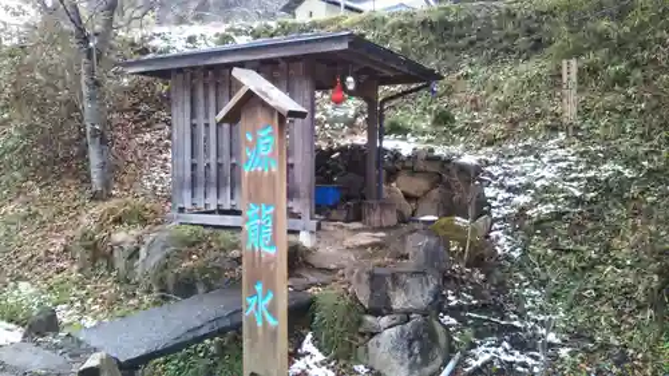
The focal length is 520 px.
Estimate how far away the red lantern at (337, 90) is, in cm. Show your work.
Opposite edges: (336, 78), (342, 102)
Real span ≈ 33.1 cm
Apparent span = √((342 − 336)² + (102 − 78)²) = 25 px
Depth = focal length × real span ÷ apparent span = 520 × 33.1 ÷ 25 = 688.5 cm
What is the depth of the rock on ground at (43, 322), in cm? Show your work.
Opposite edges: (25, 328), (59, 327)
Real span ≈ 30.4 cm
Apparent span = √((59 − 25)² + (328 − 327)²) = 34 px
Depth = focal length × real span ÷ apparent span = 520 × 30.4 ÷ 34 = 464.9 cm
